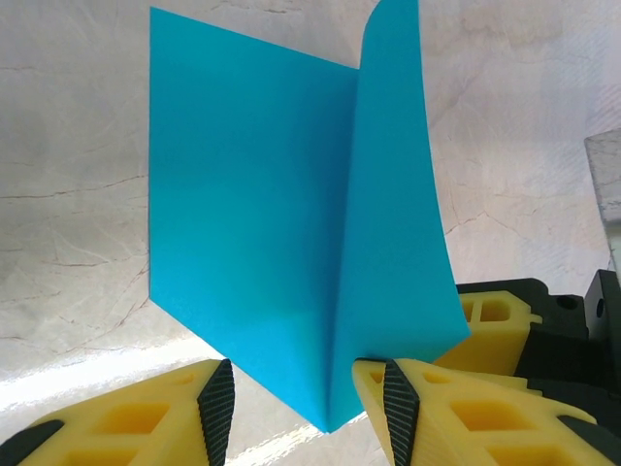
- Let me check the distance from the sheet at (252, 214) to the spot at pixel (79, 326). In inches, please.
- 2.9 in
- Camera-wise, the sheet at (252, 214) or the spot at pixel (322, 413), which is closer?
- the sheet at (252, 214)
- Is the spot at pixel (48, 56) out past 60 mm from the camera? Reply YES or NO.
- YES
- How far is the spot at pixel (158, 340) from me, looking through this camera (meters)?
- 0.140 m
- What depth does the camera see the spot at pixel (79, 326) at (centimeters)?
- 12.2 cm
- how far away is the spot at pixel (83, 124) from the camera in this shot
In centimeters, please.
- 11.4 cm
